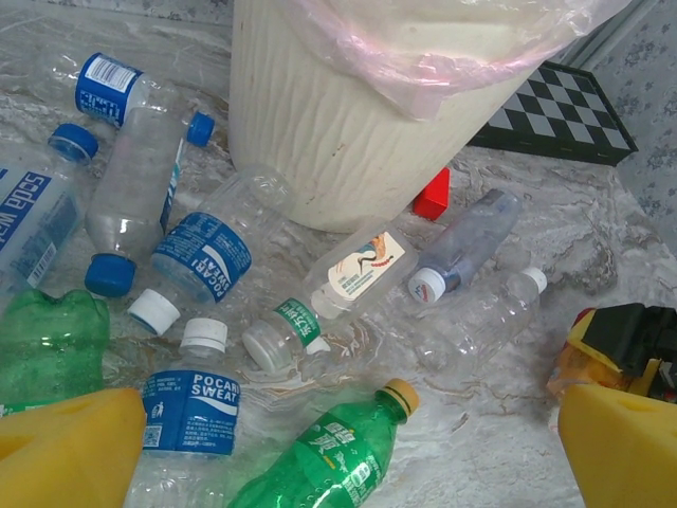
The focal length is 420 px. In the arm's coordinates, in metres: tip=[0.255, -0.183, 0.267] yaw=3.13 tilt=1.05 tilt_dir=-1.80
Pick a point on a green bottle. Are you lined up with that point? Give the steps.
Green bottle: pixel (329, 455)
Spot straight below the gripper: (226, 483)
Gap right in the image ≈ 0.057 m
Gap up in the image ≈ 0.014 m
Image right, in the arm's axes = (cos(yaw), sin(yaw)) = (cos(3.13), sin(3.13)) = (-1.000, 0.012)
Image up, in the arm's axes = (-sin(yaw), cos(yaw)) = (-0.012, -1.000)
Move = gap right × image right + gap up × image up = 0.057 × (-1.000, 0.012) + 0.014 × (-0.012, -1.000) = (-0.057, -0.013) m
New position = tip + move = (0.255, -0.183) + (-0.057, -0.013) = (0.198, -0.196) m
Length of the move = √((-0.057)² + (-0.013)²) = 0.058 m
Lined up (within 0.02 m)? 0.058 ≥ 0.02, so no
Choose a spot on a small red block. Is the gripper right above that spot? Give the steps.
Small red block: pixel (432, 196)
Spot straight below the gripper: (226, 483)
Gap right in the image ≈ 0.176 m
Gap up in the image ≈ 0.282 m
Image right, in the arm's axes = (cos(yaw), sin(yaw)) = (cos(3.13), sin(3.13)) = (-1.000, 0.012)
Image up, in the arm's axes = (-sin(yaw), cos(yaw)) = (-0.012, -1.000)
Move = gap right × image right + gap up × image up = 0.176 × (-1.000, 0.012) + 0.282 × (-0.012, -1.000) = (-0.179, -0.280) m
New position = tip + move = (0.255, -0.183) + (-0.179, -0.280) = (0.076, -0.463) m
Length of the move = √((-0.179)² + (-0.280)²) = 0.332 m
Lined up (within 0.02 m)? 0.332 ≥ 0.02, so no
